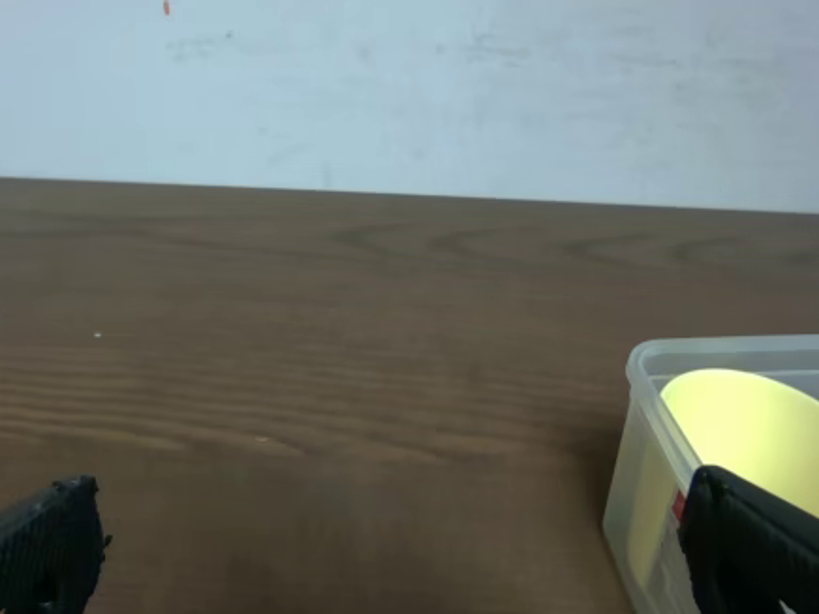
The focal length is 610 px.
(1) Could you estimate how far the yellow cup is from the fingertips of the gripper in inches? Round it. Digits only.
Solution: 9
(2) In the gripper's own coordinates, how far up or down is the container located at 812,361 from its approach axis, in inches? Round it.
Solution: down by 3
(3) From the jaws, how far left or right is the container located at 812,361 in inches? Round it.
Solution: right by 7
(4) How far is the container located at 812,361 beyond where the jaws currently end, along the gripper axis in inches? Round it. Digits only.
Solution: 6
